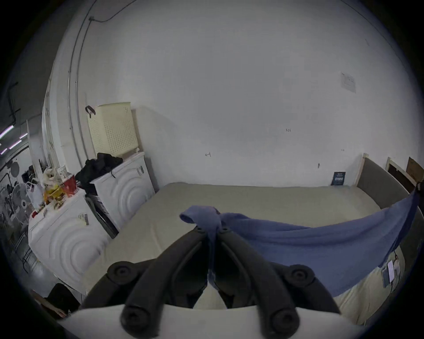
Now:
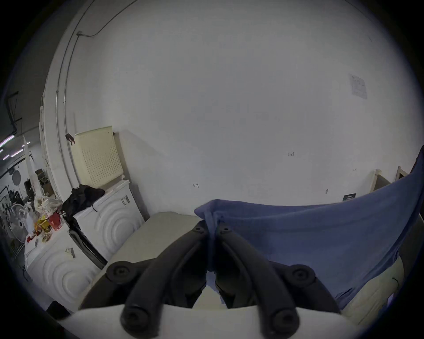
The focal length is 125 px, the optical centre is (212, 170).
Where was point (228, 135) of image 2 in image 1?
[239, 112]
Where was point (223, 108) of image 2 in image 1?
[236, 91]
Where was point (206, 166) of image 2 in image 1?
[219, 138]
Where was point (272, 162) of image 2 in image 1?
[273, 135]
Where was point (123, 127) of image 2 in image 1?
[139, 103]
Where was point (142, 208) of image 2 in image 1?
[154, 180]
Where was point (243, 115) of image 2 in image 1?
[251, 97]
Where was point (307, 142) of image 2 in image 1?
[301, 122]
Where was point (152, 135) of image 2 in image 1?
[171, 111]
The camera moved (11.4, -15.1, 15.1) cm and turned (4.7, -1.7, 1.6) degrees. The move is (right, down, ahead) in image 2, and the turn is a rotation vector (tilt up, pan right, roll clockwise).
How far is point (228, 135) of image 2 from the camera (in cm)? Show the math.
Match in image 1: (239, 112)
Lens distortion: too large to triangulate
Estimated depth: about 70.8 cm
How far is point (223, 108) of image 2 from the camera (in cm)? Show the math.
Match in image 1: (236, 91)
Lens distortion: too large to triangulate
Estimated depth: about 65.9 cm
